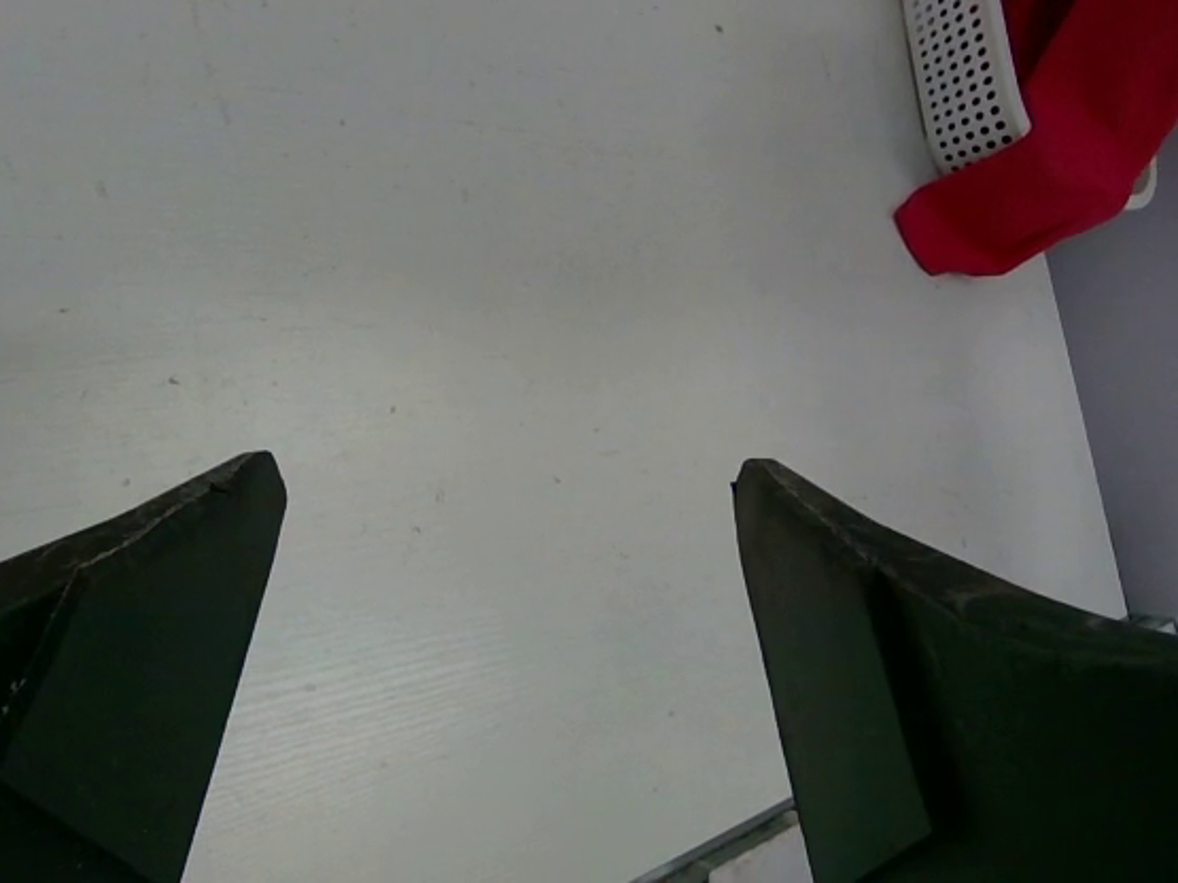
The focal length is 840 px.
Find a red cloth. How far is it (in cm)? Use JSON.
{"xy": [1109, 85], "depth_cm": 58.7}
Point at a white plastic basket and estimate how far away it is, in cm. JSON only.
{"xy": [971, 102], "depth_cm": 62.8}
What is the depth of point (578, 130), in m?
0.474
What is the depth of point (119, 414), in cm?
32.0
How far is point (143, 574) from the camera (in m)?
0.100
